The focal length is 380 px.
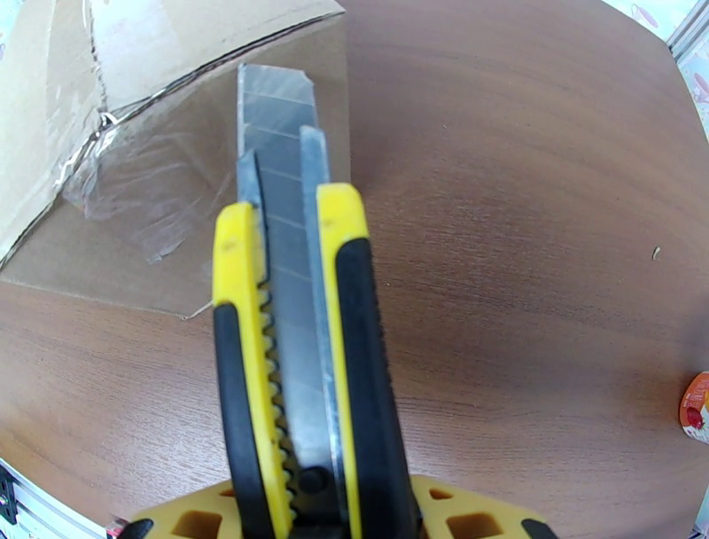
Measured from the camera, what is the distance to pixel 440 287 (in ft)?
0.739

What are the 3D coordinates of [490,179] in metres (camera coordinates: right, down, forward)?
(0.102, -0.081, 0.233)

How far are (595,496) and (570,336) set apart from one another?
134 mm

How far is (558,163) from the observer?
234mm

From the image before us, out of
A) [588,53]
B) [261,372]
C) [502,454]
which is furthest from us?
[588,53]

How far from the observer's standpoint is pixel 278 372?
0.063m

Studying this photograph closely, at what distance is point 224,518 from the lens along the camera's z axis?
0.216 feet

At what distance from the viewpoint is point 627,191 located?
23.0cm

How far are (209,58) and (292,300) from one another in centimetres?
7.5

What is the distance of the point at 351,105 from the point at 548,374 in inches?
9.15

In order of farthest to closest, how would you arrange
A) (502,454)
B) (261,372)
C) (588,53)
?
(588,53) > (502,454) > (261,372)

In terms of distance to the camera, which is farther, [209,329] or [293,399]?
[209,329]

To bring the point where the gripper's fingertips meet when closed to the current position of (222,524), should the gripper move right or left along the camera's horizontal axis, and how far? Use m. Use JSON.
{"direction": "left", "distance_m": 0.027}

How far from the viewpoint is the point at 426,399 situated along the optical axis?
217mm

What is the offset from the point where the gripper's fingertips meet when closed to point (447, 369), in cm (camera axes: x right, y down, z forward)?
(6.2, -0.5, 12.9)

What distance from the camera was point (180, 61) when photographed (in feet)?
0.269

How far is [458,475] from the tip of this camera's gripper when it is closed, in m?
0.154

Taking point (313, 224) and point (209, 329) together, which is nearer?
point (313, 224)

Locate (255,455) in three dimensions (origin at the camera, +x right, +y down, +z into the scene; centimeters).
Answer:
(-1.4, 2.6, 5.7)

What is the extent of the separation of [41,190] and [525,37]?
1.267ft

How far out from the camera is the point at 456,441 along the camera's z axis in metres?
0.213

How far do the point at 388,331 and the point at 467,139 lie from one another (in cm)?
14.7

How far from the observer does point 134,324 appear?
0.229 m

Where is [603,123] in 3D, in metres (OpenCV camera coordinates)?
(0.235, -0.156, 0.239)

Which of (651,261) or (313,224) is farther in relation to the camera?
(651,261)

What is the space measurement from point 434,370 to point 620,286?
0.165 metres

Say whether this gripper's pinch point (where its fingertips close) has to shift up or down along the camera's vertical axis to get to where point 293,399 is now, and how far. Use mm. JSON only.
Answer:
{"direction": "up", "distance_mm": 31}
